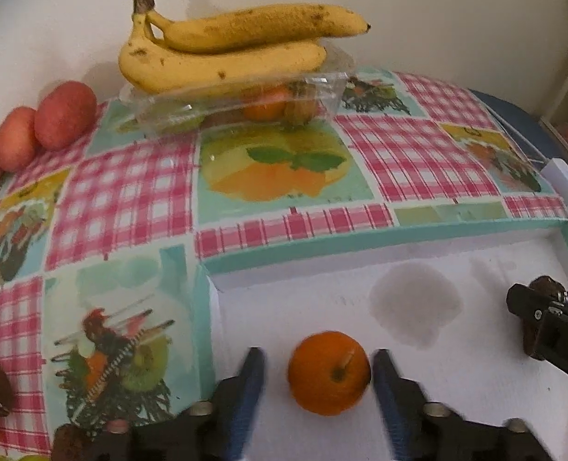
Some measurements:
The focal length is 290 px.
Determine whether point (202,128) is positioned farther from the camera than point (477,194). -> Yes.
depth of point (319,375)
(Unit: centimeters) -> 9.8 centimeters.
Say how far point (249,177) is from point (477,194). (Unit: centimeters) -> 17.9 centimeters.
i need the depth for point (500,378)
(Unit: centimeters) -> 11.5 centimeters.
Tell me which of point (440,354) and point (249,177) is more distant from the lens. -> Point (249,177).
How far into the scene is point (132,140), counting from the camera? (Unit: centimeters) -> 23.3 centimeters.
